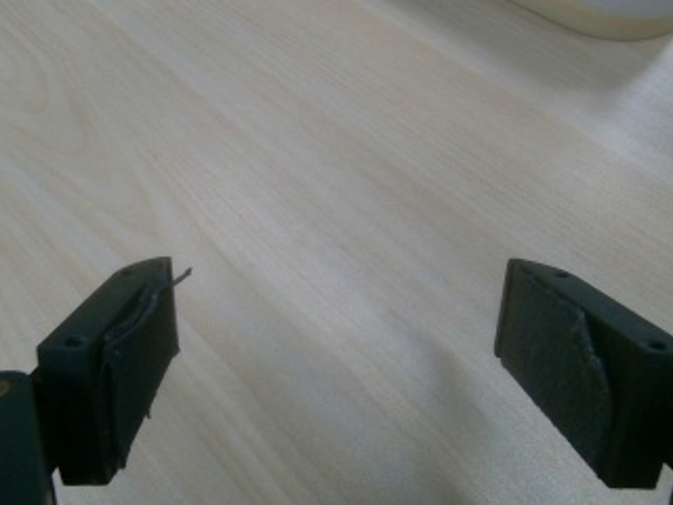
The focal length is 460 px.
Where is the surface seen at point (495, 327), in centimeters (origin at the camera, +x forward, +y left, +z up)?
(13.1, -4.4, -2.1)

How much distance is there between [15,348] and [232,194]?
7.8 centimetres

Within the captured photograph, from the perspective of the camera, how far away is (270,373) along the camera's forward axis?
12.2cm

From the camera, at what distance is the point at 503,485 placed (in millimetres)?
113

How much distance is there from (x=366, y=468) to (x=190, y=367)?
0.053m

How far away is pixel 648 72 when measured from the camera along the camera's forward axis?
0.585ft

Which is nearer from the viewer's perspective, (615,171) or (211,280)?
(211,280)

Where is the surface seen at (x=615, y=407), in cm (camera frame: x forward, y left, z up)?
(7.2, -4.1, -2.3)

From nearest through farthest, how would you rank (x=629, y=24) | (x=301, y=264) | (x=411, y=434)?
(x=411, y=434)
(x=301, y=264)
(x=629, y=24)

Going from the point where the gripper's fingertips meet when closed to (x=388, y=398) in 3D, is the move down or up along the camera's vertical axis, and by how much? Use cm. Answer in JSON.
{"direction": "down", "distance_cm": 3.2}

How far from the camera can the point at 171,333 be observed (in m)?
0.090

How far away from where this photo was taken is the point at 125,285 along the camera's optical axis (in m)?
0.079

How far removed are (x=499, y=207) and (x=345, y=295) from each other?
0.189 feet

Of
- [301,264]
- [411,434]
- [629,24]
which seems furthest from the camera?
[629,24]

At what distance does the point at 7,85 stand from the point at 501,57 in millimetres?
193

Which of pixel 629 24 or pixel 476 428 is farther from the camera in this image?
pixel 629 24

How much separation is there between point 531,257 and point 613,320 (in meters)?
0.069

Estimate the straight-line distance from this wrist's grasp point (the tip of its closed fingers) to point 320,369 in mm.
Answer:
27

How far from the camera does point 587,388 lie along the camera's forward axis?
0.249 ft

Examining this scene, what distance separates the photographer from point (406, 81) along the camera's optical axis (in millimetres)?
173

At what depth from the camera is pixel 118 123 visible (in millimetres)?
160

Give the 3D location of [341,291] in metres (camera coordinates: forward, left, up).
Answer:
(0.134, -0.001, -0.011)

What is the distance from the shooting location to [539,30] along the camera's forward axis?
0.616 feet

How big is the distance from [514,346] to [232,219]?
89mm

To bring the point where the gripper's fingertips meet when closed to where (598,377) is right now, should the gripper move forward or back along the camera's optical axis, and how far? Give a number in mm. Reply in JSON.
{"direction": "back", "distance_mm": 39}

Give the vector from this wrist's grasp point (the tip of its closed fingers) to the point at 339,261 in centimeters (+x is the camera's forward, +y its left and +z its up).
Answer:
(2.6, -0.3, 0.4)

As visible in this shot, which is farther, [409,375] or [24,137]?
[24,137]
